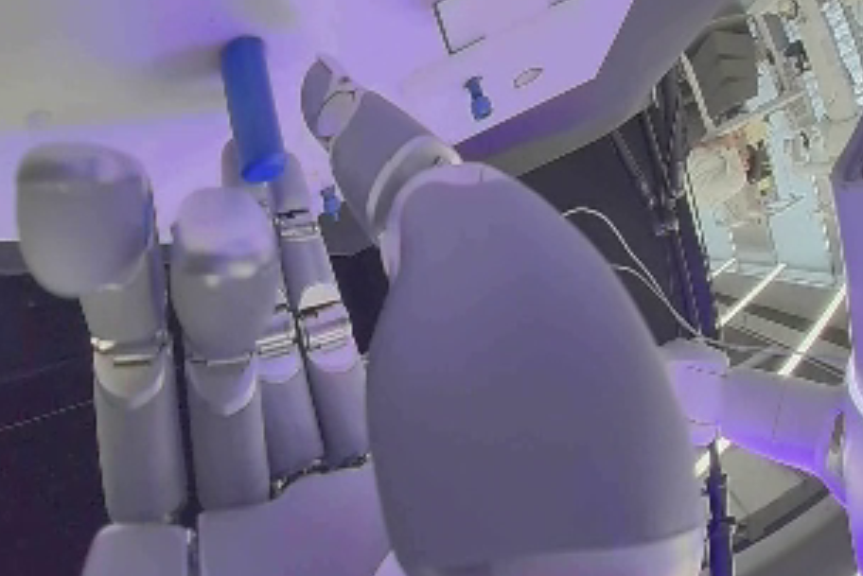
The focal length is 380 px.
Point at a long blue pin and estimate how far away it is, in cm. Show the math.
Location: (245, 75)
Endpoints: (238, 38), (265, 180)
Span in the image = sqrt((265 - 238)^2 + (180 - 38)^2) = 145 px
Real span: about 4.3 cm
Distance from the camera = focal length * real span / span in the image = 380 * 4.3 / 145 = 11.3 cm
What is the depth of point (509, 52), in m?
0.215
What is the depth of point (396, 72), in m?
0.195
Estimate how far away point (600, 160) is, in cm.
71.8
